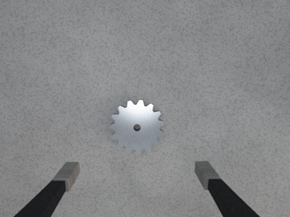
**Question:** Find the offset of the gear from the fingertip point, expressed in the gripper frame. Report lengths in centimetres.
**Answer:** left by 0.5 / up by 0.5 / forward by 5.2

